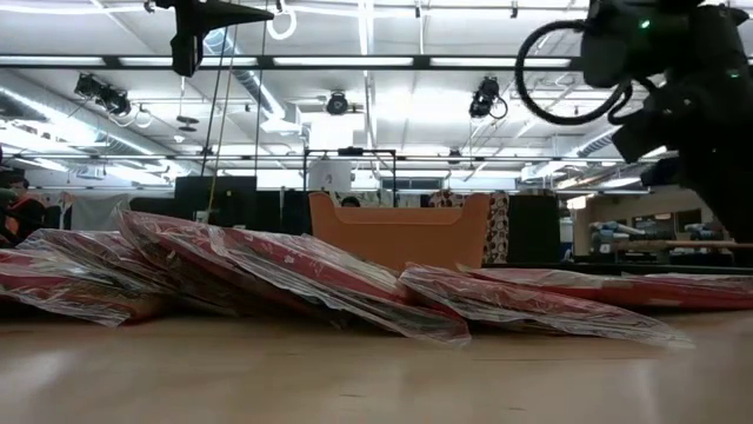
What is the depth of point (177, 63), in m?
0.400
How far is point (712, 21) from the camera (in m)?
0.332
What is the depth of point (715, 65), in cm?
32.5
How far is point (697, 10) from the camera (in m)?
0.351
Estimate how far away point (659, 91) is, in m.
0.312
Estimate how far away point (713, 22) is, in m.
0.332
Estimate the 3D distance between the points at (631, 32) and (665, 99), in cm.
6.2
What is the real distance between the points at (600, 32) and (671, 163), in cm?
14.7
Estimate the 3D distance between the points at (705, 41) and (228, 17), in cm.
43.8
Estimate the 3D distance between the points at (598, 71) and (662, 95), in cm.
5.7
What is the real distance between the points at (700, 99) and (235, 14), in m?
0.429
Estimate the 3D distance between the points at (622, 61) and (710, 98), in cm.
7.5
